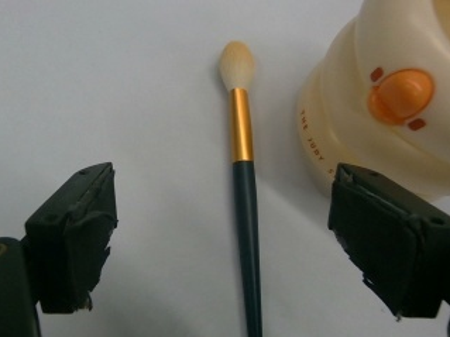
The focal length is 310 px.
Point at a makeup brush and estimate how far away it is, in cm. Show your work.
Pixel: (237, 61)
Edges: (236, 41), (244, 305)
Size in the image = √((244 − 236)² + (305 − 41)²) = 264 px
Actual size ≈ 15.8 cm
Distance = focal length × actual size / size in the image = 310 × 15.8 / 264 = 18.6 cm
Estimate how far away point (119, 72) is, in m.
0.202
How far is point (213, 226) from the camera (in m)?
0.176
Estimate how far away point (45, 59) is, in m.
0.202
